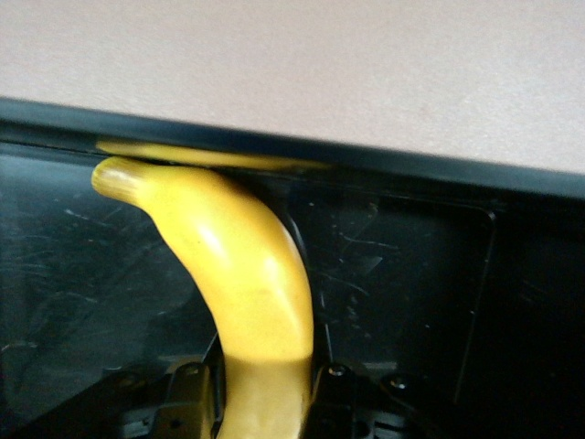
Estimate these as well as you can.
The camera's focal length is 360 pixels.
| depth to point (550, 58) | 0.145 meters |
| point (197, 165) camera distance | 0.122 meters |
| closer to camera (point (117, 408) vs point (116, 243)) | point (117, 408) |
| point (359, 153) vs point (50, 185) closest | point (359, 153) |
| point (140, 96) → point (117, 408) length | 0.120 meters |
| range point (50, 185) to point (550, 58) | 0.222 meters |
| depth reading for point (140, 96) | 0.152 meters |
